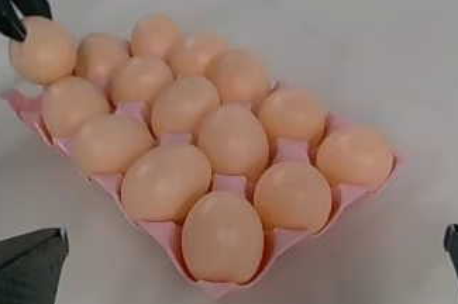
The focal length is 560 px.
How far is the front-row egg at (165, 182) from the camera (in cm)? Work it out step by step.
True size ≈ 4.4 cm
Opposite edges: (123, 182), (210, 182)
Size in pixels = 210 − 123 = 87 px
Depth = focal length × true size ÷ size in pixels = 560 × 4.4 ÷ 87 = 28.3 cm
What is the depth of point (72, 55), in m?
0.37
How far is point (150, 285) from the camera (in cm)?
28.9
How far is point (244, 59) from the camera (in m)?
0.36
